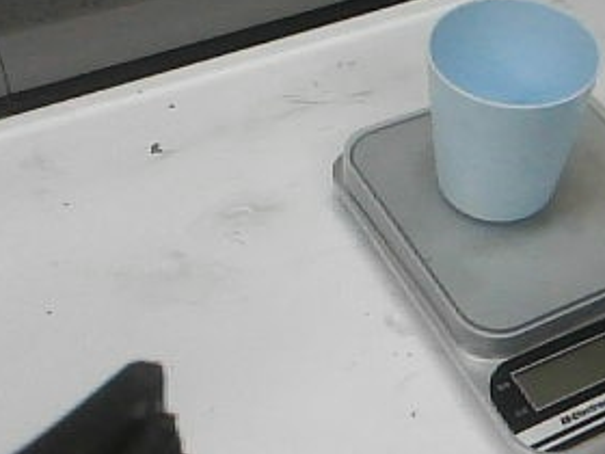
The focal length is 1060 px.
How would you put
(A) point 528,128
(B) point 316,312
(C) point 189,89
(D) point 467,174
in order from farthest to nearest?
(C) point 189,89, (B) point 316,312, (D) point 467,174, (A) point 528,128

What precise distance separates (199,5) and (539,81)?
226mm

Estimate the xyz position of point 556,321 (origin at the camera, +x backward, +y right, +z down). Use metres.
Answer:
(-0.453, 0.110, 0.041)

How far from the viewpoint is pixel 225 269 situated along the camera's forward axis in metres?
0.526

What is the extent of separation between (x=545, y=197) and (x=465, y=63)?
7.2cm

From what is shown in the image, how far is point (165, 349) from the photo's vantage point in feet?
1.619

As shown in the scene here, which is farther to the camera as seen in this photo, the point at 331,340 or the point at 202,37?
the point at 202,37

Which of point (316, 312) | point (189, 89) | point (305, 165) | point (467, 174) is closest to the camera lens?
point (467, 174)

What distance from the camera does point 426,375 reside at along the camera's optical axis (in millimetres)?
476

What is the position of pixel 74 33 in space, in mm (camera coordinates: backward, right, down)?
(-595, -123, -106)

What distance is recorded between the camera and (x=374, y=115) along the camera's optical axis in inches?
23.60

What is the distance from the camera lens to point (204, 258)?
0.531 m

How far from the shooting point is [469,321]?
0.451 metres

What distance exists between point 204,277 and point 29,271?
0.083 metres

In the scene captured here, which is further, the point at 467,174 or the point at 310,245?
the point at 310,245

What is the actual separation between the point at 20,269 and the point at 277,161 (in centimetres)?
14.1

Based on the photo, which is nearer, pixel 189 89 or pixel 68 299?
pixel 68 299

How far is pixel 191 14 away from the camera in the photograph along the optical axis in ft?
2.029

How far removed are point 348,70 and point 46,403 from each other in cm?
26.5

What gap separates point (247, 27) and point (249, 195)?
0.441ft

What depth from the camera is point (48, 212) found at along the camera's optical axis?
0.556 meters

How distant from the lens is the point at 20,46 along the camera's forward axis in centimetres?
58.6

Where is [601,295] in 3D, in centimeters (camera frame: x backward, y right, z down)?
(-45.8, 13.2, 3.0)
